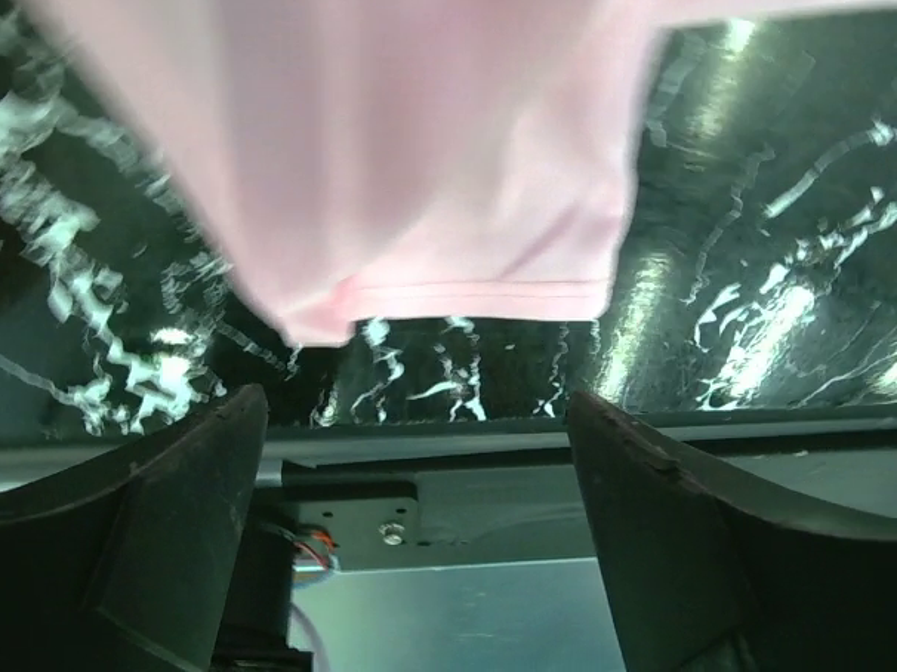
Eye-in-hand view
how far forward along the tool axis is the pink cloth at <398, 138> relative to the finger tips
Reply in plain English. -> Roughly 7.1 centimetres.
How far to the left or right of where the gripper is pointing is the pink cloth at <398, 138>? Reply in plain English. -> I'd say 0.7 centimetres left.
